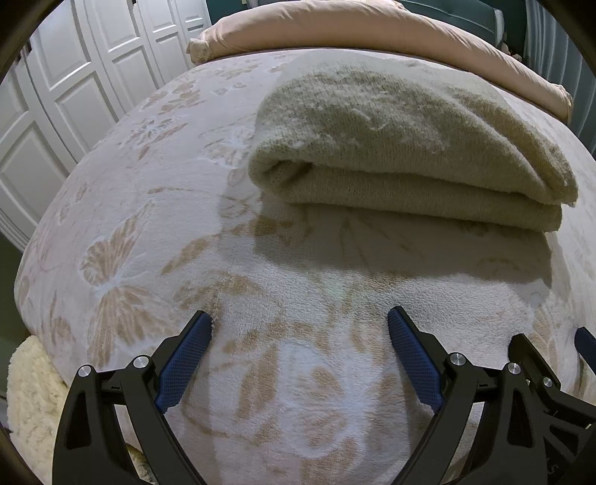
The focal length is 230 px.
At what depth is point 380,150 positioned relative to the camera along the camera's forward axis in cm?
10.5

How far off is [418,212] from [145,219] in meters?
0.200

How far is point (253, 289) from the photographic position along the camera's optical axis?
0.117 meters

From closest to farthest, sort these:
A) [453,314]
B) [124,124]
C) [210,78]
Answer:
[453,314], [124,124], [210,78]

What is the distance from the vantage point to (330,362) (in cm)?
9.5

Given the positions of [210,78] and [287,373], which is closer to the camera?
[287,373]

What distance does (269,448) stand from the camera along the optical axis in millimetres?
74

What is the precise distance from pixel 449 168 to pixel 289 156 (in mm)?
89

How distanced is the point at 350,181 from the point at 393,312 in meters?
0.073

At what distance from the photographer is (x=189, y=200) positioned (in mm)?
159

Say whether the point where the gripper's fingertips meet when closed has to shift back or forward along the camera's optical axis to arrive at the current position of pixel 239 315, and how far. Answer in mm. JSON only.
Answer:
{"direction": "back", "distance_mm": 21}

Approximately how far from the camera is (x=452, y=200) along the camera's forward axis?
0.116 metres

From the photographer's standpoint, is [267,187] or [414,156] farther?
[267,187]

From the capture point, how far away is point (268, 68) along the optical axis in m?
0.361

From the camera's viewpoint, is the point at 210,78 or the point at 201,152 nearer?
the point at 201,152

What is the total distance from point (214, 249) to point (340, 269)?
7.5 cm

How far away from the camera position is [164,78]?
0.968m

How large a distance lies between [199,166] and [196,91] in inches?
12.29

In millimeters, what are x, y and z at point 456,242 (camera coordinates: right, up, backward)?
(97, 6, -118)

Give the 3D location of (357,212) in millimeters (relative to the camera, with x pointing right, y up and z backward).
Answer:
(36, 24, -137)

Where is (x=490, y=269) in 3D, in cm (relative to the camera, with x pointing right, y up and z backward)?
(11.7, -1.1, -10.4)

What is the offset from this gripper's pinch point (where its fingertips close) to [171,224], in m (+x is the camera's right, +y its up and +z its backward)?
(-0.093, 0.054, -0.017)

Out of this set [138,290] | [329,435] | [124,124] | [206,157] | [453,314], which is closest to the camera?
[329,435]

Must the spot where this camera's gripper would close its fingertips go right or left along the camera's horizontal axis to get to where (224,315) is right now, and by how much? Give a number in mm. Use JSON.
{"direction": "left", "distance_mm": 38}

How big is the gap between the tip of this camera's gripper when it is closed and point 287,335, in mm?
28

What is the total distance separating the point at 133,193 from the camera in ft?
0.586
